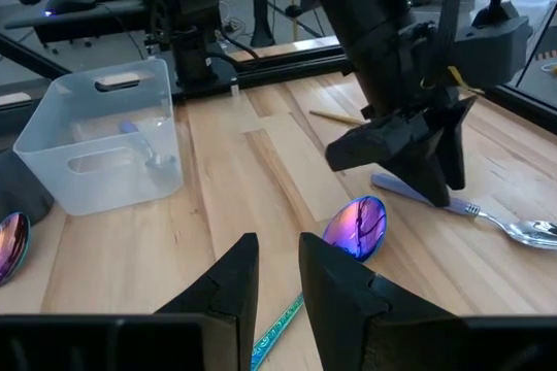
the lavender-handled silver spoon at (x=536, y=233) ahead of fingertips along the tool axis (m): 0.132
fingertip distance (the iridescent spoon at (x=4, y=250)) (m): 0.280
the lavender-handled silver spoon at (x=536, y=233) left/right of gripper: right
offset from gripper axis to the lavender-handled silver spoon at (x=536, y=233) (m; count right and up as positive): (0.210, -0.068)
